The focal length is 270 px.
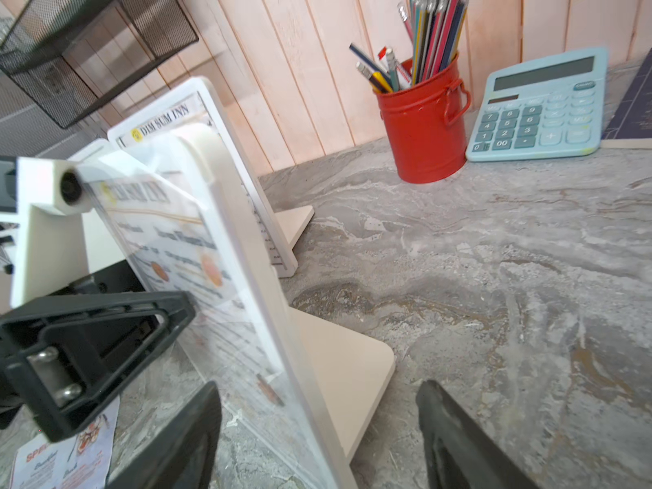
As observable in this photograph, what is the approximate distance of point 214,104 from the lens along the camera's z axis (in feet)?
0.843

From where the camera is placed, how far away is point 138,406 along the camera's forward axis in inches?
12.45

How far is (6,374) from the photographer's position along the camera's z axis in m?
0.133

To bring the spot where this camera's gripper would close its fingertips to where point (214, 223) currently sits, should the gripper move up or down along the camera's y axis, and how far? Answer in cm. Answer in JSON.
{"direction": "up", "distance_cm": 5.5}

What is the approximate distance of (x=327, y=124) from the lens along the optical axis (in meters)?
0.549

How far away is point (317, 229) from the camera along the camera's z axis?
40.3 centimetres

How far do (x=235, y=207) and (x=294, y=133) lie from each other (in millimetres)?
546

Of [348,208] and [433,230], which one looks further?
[348,208]

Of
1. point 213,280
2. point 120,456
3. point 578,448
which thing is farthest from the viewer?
point 120,456

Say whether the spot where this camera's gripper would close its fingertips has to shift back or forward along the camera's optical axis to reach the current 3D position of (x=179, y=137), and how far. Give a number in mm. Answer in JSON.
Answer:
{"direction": "back", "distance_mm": 26}

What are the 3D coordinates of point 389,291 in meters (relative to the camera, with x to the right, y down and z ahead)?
(0.063, 0.044, 0.274)

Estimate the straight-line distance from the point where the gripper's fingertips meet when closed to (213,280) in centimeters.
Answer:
5.8

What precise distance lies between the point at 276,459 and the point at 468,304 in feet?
0.637

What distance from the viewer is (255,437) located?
23.5 cm

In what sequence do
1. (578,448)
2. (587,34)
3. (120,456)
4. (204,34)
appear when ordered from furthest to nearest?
1. (204,34)
2. (587,34)
3. (120,456)
4. (578,448)

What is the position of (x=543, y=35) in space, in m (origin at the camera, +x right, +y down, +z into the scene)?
(0.306, -0.275, 0.384)

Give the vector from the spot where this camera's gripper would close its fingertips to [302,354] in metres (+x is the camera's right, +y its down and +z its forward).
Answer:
(-0.008, -0.013, 0.003)

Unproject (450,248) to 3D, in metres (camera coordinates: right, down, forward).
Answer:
(0.125, 0.003, 0.278)

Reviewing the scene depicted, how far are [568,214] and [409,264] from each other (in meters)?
0.145

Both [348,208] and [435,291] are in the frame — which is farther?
[348,208]

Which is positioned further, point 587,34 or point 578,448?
point 587,34

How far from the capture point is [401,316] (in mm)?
251

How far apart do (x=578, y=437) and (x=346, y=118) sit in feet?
1.676

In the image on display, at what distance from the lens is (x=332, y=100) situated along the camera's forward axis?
51.8 centimetres

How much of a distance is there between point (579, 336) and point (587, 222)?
0.343ft

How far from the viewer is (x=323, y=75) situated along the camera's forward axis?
1.622 feet

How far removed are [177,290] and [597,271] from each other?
0.295 meters
